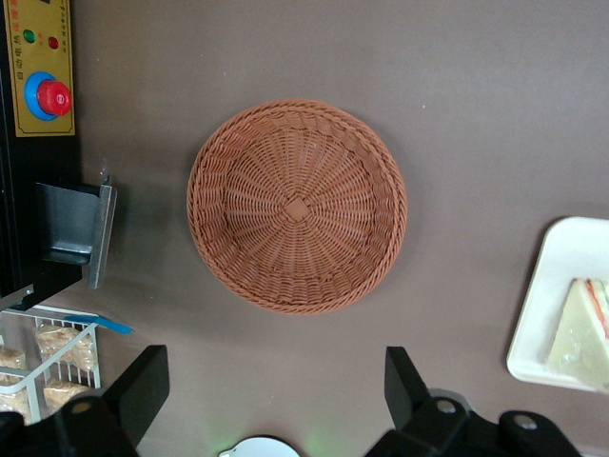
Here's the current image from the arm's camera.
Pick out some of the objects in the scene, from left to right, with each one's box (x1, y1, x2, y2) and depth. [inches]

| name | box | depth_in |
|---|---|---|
| white wire basket | [0, 305, 101, 424] | 27.4 |
| packaged bread | [36, 325, 98, 371] | 24.9 |
| packaged bread | [44, 379, 89, 413] | 26.7 |
| round wicker basket | [187, 100, 407, 314] | 20.6 |
| white rectangular plate | [507, 217, 609, 390] | 19.9 |
| packaged bread | [547, 278, 609, 393] | 20.0 |

